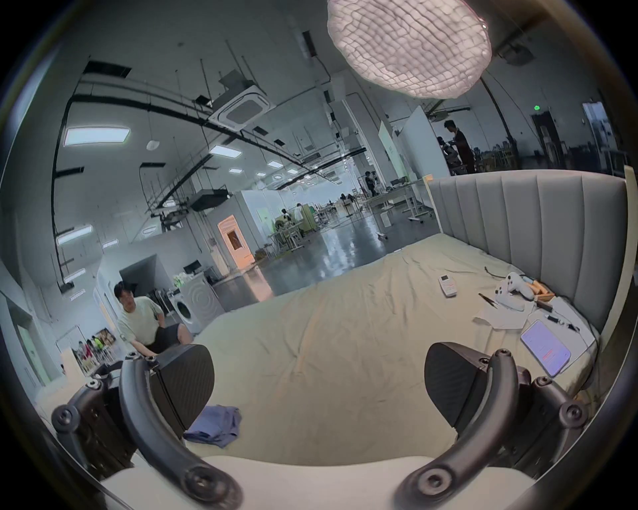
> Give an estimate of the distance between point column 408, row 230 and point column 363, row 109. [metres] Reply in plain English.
The distance is about 4.56 m.
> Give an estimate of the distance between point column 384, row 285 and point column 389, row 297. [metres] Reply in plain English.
The distance is about 0.12 m.
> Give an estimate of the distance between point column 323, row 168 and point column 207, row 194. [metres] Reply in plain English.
The distance is about 4.51 m.
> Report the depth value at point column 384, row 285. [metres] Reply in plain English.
0.88 m from the camera.
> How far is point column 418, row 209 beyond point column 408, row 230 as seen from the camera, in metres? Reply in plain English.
0.60 m, approximately.
